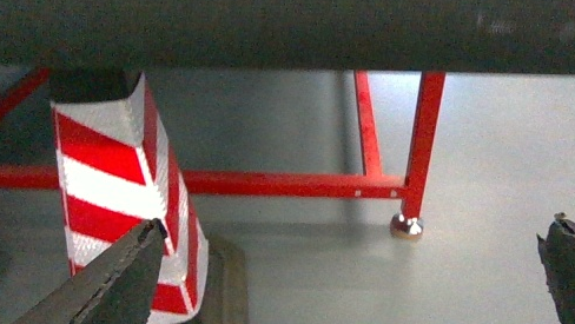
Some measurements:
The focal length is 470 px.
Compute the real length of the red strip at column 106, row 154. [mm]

124

